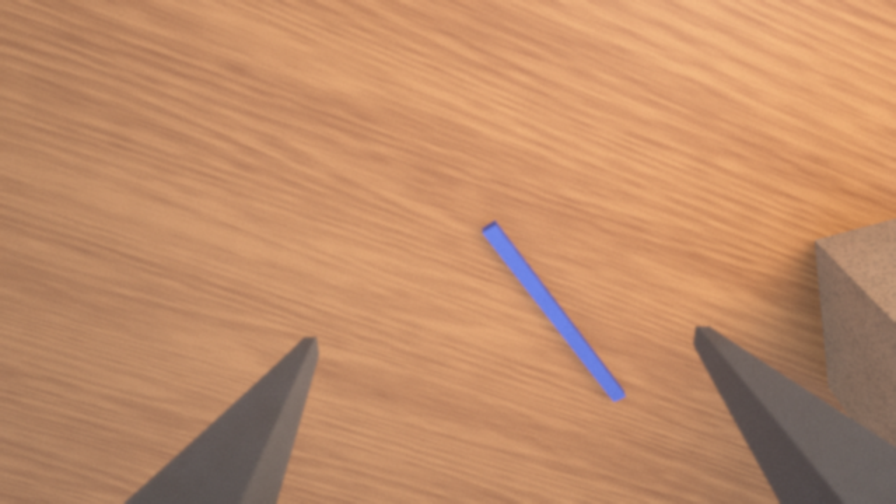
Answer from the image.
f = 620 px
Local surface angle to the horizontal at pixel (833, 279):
90 deg
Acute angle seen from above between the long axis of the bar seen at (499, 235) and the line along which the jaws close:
56 deg
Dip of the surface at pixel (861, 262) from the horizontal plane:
90 deg
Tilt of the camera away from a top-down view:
30 deg
